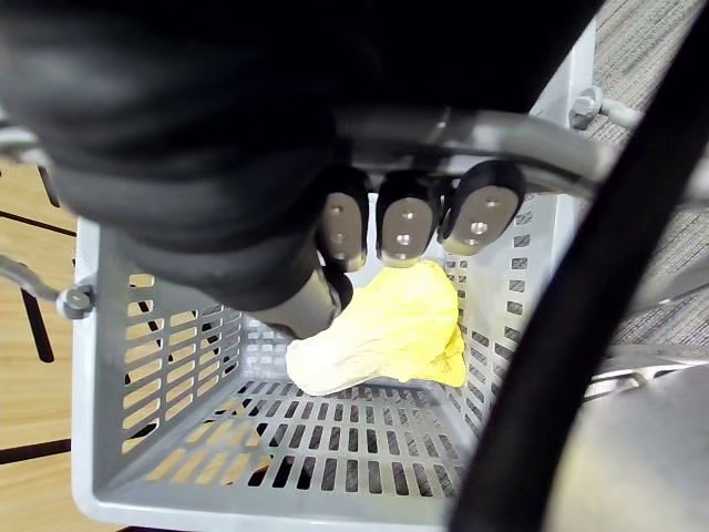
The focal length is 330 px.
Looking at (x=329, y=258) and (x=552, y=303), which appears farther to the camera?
(x=329, y=258)

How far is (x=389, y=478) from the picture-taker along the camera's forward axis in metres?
0.229

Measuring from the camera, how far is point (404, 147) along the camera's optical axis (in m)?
0.070

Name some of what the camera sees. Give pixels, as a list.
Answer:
- pale yellow leafy cabbage [382, 326]

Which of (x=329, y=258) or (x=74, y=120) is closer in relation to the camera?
(x=74, y=120)

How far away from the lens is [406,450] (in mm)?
260

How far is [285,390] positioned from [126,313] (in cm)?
17.5

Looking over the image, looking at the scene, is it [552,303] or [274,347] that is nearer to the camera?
[552,303]

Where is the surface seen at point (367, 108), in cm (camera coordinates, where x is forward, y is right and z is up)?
(6.5, 0.4, 3.3)

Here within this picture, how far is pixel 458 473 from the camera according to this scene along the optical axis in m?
0.235

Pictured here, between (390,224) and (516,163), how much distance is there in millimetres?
31

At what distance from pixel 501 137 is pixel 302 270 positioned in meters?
0.049

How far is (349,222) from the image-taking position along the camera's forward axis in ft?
0.286

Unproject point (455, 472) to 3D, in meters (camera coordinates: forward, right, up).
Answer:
(0.237, 0.078, -0.137)

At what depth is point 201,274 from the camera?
6.4 cm

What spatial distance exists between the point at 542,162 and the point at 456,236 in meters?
0.028

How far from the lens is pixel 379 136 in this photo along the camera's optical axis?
67mm

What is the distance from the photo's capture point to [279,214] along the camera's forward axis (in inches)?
2.36
